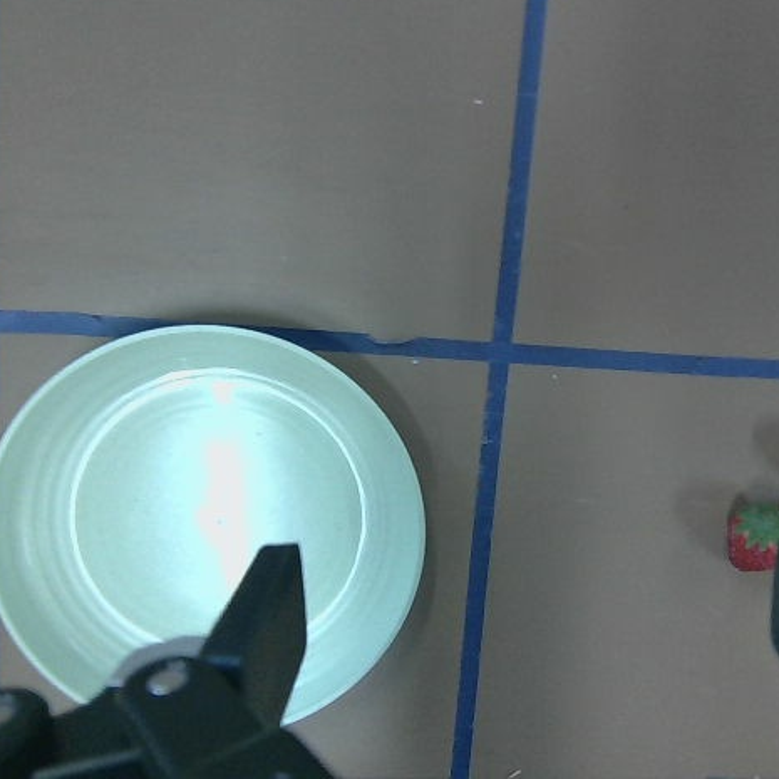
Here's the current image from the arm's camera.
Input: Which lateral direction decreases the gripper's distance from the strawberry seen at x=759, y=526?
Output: right
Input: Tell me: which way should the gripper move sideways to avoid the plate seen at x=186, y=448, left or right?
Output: right
